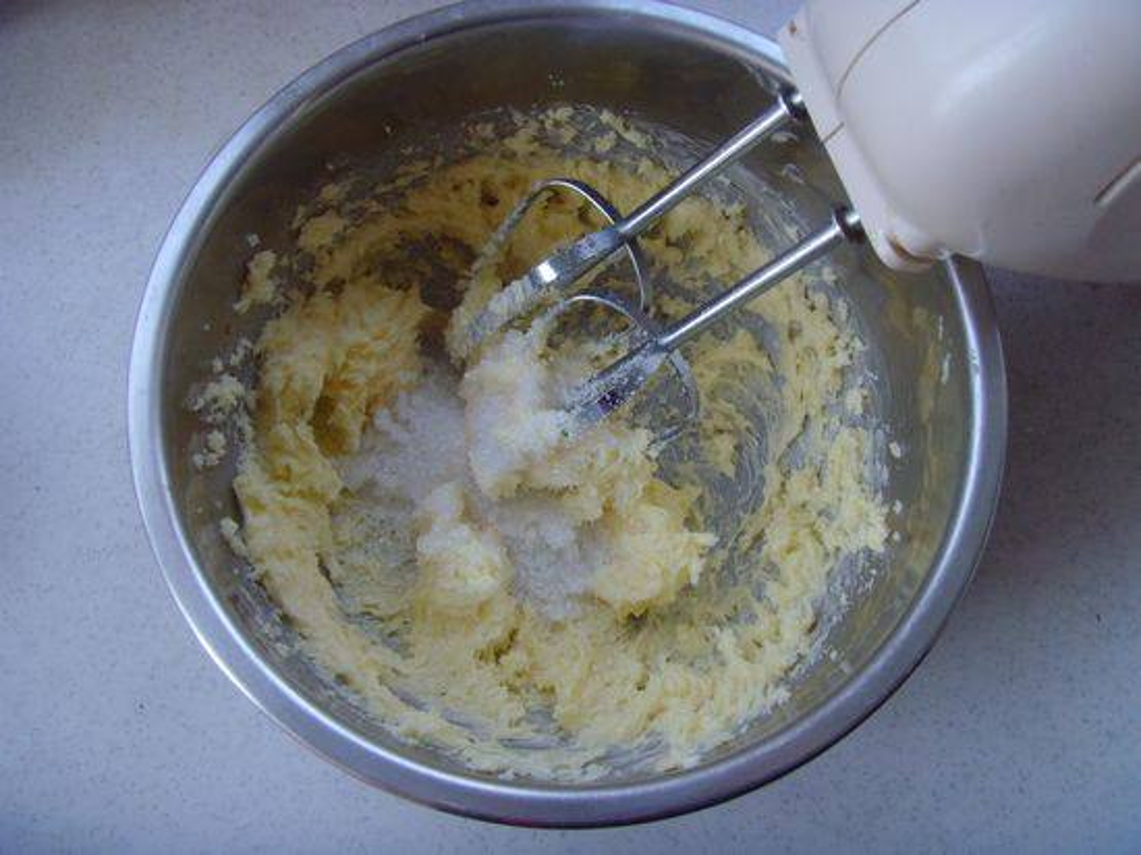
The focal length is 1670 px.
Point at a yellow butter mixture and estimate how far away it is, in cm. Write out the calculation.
Location: (538, 509)
Edges: (276, 247), (781, 683)
Span in the image = √((781 - 276)² + (683 - 247)²) = 667 px
True span ≈ 18.7 cm
Depth = focal length · true span / span in the image = 1670 · 18.7 / 667 = 46.8 cm
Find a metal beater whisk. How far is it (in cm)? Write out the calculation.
Location: (625, 237)
Edges: (459, 353), (845, 208)
Span in the image = √((845 - 459)² + (353 - 208)²) = 412 px
True span ≈ 11.0 cm
Depth = focal length · true span / span in the image = 1670 · 11.0 / 412 = 44.6 cm
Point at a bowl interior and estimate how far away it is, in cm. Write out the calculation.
Location: (648, 94)
Edges: (212, 206), (965, 393)
Span in the image = √((965 - 212)² + (393 - 206)²) = 776 px
True span ≈ 20.1 cm
Depth = focal length · true span / span in the image = 1670 · 20.1 / 776 = 43.3 cm
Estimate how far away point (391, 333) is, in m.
0.474
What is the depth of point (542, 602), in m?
0.473
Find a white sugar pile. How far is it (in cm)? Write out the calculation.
Location: (451, 457)
Edges: (391, 407), (588, 584)
Span in the image = √((588 - 391)² + (584 - 407)²) = 265 px
True span ≈ 7.6 cm
Depth = focal length · true span / span in the image = 1670 · 7.6 / 265 = 47.9 cm
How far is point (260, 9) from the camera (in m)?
0.482
